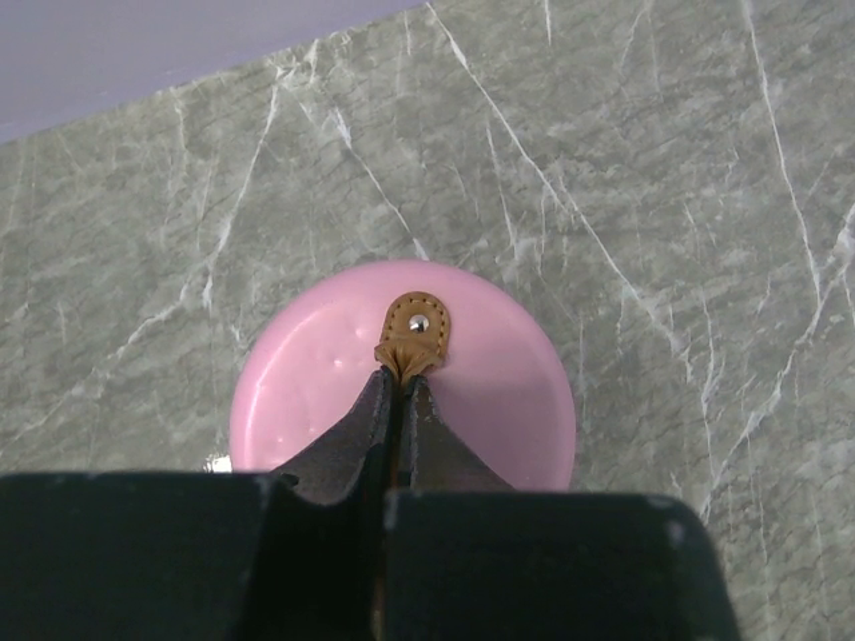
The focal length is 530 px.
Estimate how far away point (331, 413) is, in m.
0.152
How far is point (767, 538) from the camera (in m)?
0.317
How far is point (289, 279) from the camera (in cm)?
34.2
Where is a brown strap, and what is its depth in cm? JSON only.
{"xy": [408, 350], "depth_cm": 14.8}
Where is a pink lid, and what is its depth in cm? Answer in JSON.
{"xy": [500, 387], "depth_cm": 15.7}
